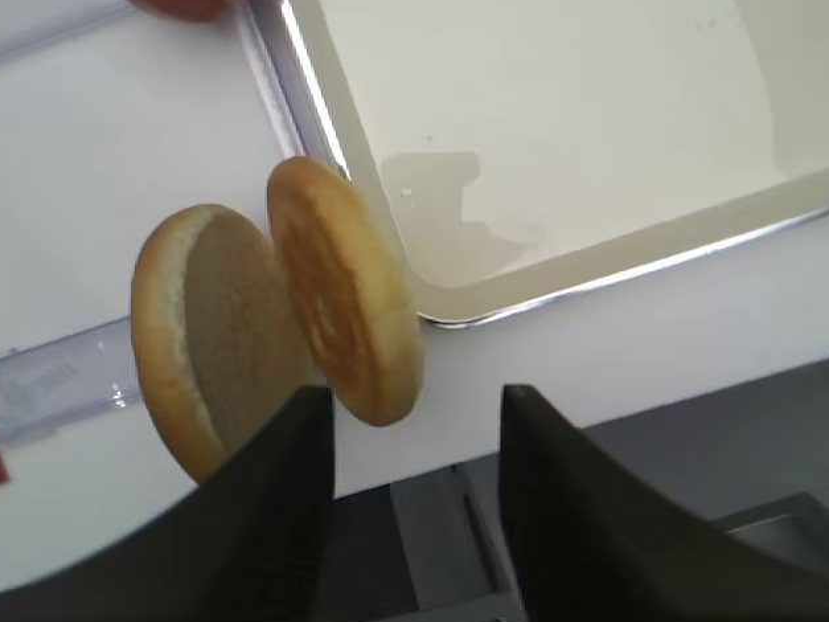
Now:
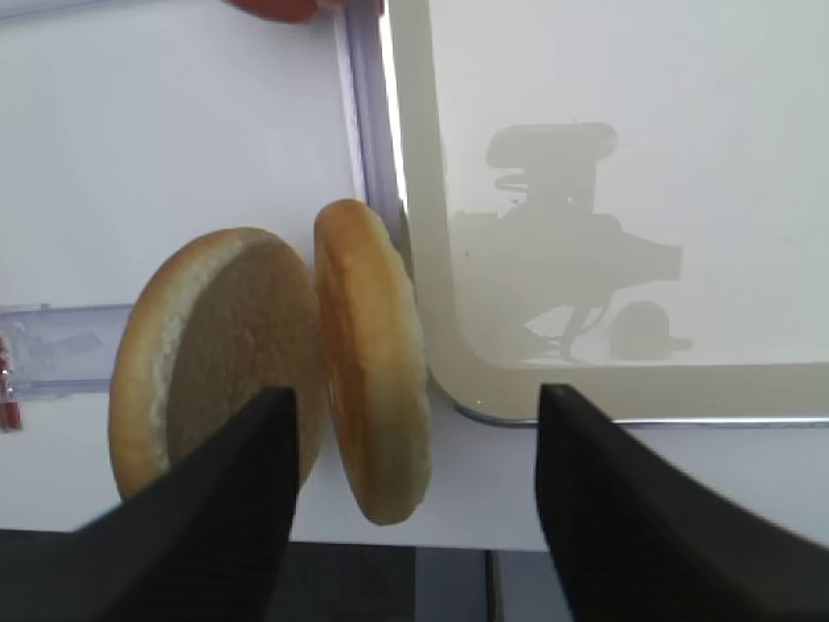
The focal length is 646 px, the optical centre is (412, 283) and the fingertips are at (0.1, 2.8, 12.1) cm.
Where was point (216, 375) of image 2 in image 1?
[217, 325]
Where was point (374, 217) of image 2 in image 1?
[321, 163]
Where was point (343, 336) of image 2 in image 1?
[322, 256]
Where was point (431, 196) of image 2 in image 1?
[359, 150]
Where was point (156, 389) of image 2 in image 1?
[175, 331]
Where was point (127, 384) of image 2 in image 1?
[147, 332]
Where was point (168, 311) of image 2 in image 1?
[166, 269]
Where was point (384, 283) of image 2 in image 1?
[348, 199]
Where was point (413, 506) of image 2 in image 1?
[415, 396]
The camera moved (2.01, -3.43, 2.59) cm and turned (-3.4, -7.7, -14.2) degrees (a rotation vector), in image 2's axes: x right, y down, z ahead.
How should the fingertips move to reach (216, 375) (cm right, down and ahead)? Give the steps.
Same point in image 1: (217, 325)
Lens distortion: small
Without the rotation = (217, 325) rotated by (3.4, 7.7, 14.2) degrees = (308, 249)
Parallax in y = 249 - 375 = -126 px
Pixels from centre = 249 - 283 = -34 px
Depth = (focal length * move down - pixels from centre * move ahead) / parallax = (646 * (-3.43) - (-34) * 2.59) / (-126) = (-2215.78 - (-88.06)) / (-126) = -2127.72 / (-126) = 16.9 cm
Right of the camera = (x - centre x) * depth / focal length = (216 - 412) * 16.9 / 646 = -5.1 cm
Down from the camera = (y - centre y) * depth / focal length = (375 - 283) * 16.9 / 646 = 2.4 cm
Offset = (right, down, depth) - fingertips = (-5.1, 2.4, 16.9) - (0.1, 2.8, 12.1) = (-5.2, -0.4, 4.8) cm
Between the fingers? no
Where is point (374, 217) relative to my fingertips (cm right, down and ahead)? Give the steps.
Same point in image 1: (321, 163)
Lens distortion: small
Without the rotation = (321, 163) rotated by (3.4, 7.7, 14.2) degrees = (444, 116)
Parallax in y = 116 - 217 = -101 px
Pixels from centre = 116 - 283 = -167 px
Depth = (focal length * move down - pixels from centre * move ahead) / parallax = (646 * (-3.43) - (-167) * 2.59) / (-101) = (-2215.78 - (-432.53)) / (-101) = -1783.25 / (-101) = 17.7 cm
Right of the camera = (x - centre x) * depth / focal length = (374 - 412) * 17.7 / 646 = -1.0 cm
Down from the camera = (y - centre y) * depth / focal length = (217 - 283) * 17.7 / 646 = -1.8 cm
Offset = (right, down, depth) - fingertips = (-1.0, -1.8, 17.7) - (0.1, 2.8, 12.1) = (-1.1, -4.6, 5.6) cm
Between the fingers? no
